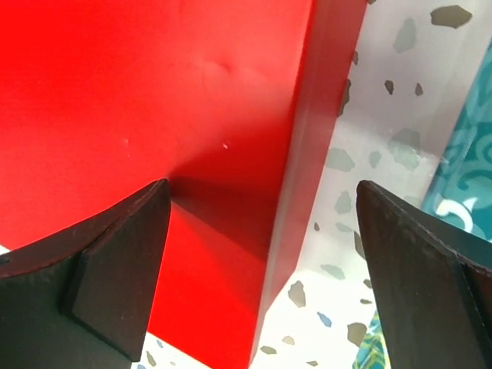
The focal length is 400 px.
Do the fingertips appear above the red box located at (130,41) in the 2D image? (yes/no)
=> No.
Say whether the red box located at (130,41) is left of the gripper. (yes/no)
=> yes
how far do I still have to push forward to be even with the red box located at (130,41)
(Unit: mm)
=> Approximately 29 mm.
